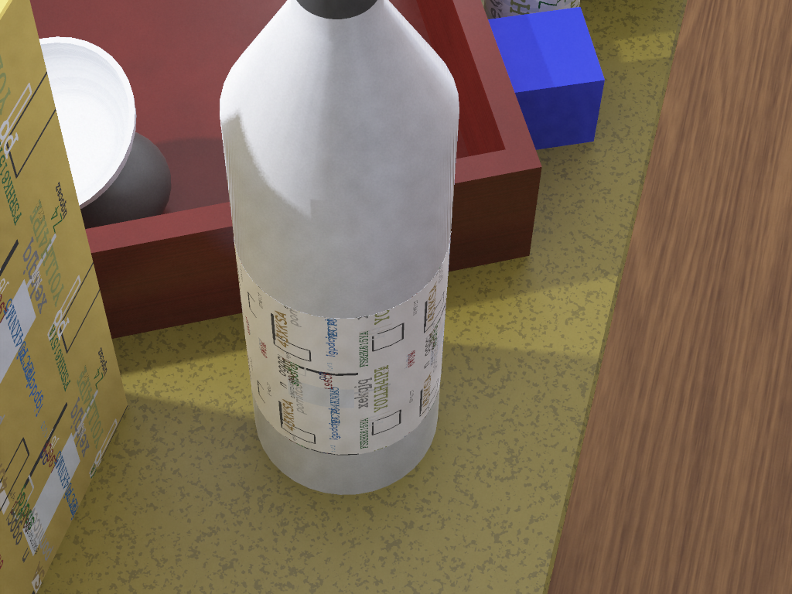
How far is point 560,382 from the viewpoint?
83.2cm

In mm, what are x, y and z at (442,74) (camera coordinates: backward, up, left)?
(-618, 81, -17)

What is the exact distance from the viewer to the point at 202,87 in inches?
36.45

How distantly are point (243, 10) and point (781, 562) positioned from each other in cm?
82.7

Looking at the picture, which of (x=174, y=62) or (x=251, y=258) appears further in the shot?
(x=174, y=62)

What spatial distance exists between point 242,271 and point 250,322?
0.035m

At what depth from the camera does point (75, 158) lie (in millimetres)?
829

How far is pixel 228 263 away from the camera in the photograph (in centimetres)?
81.2

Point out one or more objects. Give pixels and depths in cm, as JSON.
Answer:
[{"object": "block", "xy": [552, 74], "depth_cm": 87.2}]

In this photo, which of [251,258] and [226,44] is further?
[226,44]

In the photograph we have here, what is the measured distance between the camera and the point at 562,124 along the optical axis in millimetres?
895

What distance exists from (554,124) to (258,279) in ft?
0.904

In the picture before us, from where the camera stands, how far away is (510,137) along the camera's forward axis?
0.819 meters

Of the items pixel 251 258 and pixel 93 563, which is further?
pixel 93 563

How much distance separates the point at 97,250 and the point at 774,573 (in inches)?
36.59

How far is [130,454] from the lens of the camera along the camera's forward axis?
0.807 meters

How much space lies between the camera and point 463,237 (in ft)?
2.768

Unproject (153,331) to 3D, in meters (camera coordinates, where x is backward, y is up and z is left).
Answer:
(-0.845, -0.017, 0.120)
